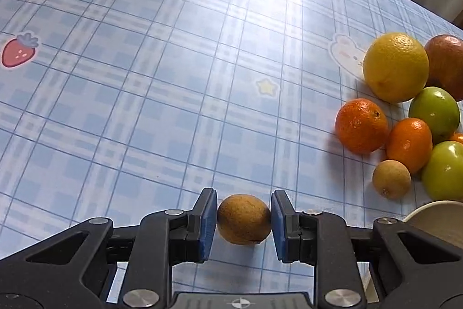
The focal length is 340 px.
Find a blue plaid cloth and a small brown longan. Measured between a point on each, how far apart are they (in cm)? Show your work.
Blue plaid cloth: at (110, 80), depth: about 20.7 cm
Small brown longan: at (243, 218), depth: about 14.1 cm
Offset in the image plane: about 10.9 cm
Depth offset = 20.7 - 14.1 = 6.6 cm
Total distance = sqrt(offset in the image plane^2 + depth offset^2) = sqrt(10.9^2 + 6.6^2) = 12.7 cm
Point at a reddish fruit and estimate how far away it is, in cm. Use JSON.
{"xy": [453, 66], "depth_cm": 28.5}
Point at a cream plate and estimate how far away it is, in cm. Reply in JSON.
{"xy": [461, 234], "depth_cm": 21.4}
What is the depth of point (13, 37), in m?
0.195
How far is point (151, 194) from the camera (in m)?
0.180
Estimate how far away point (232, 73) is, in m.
0.244
